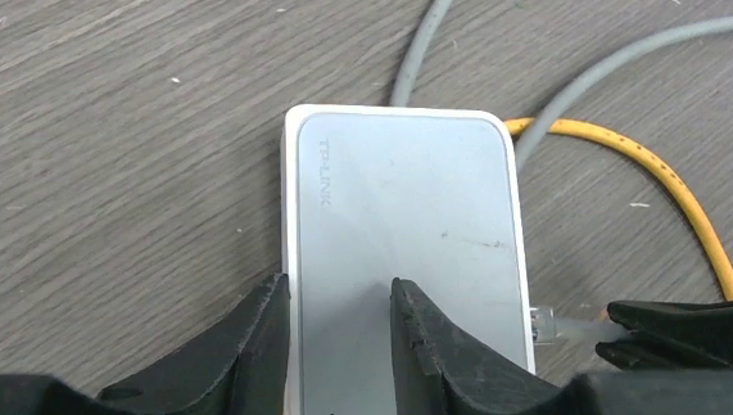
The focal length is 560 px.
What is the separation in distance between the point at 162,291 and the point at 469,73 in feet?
0.441

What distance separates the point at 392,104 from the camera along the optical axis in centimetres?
19.6

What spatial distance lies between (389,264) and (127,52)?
0.351ft

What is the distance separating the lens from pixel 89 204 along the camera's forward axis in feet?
0.543

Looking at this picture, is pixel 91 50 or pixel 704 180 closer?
pixel 91 50

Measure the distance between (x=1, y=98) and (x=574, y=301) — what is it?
0.206 m

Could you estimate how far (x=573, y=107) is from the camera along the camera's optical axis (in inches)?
8.84

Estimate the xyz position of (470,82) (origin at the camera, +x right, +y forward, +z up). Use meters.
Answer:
(0.039, 0.212, 0.047)

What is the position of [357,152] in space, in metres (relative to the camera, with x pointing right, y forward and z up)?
(-0.003, 0.157, 0.015)

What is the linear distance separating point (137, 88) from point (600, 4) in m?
0.187

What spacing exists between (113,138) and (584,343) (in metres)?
0.181

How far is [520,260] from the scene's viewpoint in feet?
0.541

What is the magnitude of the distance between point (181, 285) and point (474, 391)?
121 millimetres

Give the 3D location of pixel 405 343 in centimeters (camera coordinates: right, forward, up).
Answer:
(0.7, 10.4, -2.6)

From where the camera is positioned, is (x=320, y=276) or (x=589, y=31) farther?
(x=589, y=31)

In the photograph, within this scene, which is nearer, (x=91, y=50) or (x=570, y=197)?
(x=91, y=50)

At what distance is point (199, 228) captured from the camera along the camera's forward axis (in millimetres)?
174

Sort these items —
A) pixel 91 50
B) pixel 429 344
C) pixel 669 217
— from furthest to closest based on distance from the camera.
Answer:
pixel 669 217 > pixel 91 50 > pixel 429 344

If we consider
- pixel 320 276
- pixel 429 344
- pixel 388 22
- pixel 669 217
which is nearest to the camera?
pixel 429 344

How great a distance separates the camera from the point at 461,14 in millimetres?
215

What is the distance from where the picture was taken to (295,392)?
141 mm

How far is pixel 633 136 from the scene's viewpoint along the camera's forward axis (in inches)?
9.10

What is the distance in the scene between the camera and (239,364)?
85mm
